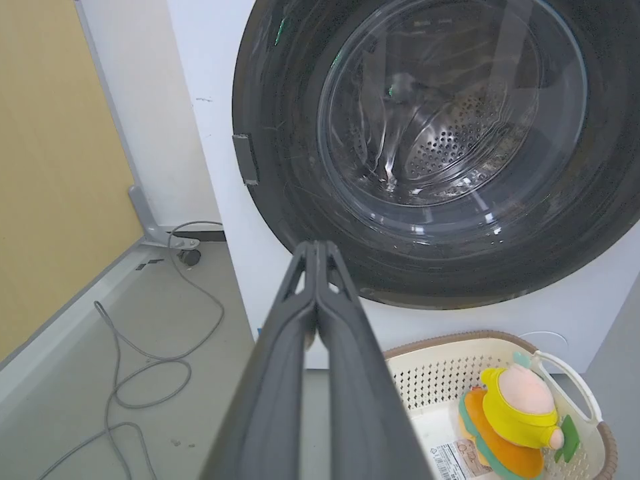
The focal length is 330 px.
| depth to the spot at pixel (122, 459) (inches) | 22.5 |
| the spot at pixel (534, 177) distance from viewpoint (inches) | 16.4 |
| nearer of the spot at pixel (327, 27) and the spot at pixel (260, 297) | spot at pixel (327, 27) |
| the spot at pixel (556, 162) camera range (inches) | 15.6 |
| the spot at pixel (416, 76) distance from lens (inches) | 15.4 |
| Euclidean the spot at pixel (556, 162)–the spot at pixel (534, 177) (inches) | 1.2 |
| the spot at pixel (132, 460) distance from viewpoint (inches) | 22.4 |
| Euclidean the spot at pixel (122, 459)–the spot at pixel (132, 460) (inches) | 0.8 |
